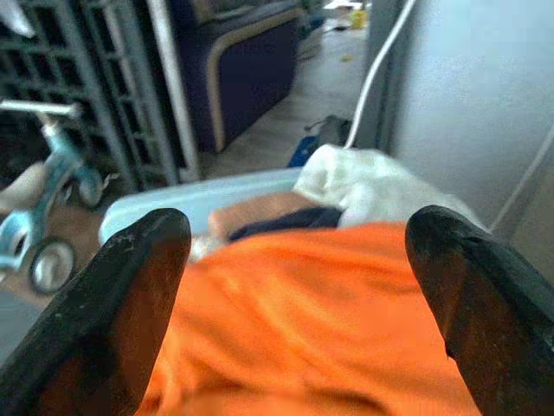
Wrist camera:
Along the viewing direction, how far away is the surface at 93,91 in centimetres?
about 100.8 cm
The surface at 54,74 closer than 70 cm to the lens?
nope
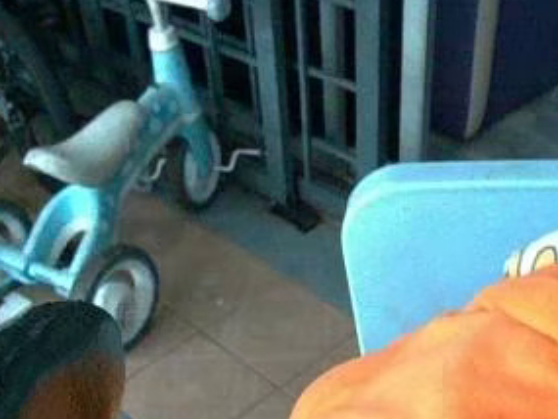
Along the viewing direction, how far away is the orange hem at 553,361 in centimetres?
about 18.7 cm
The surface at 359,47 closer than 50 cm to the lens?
nope
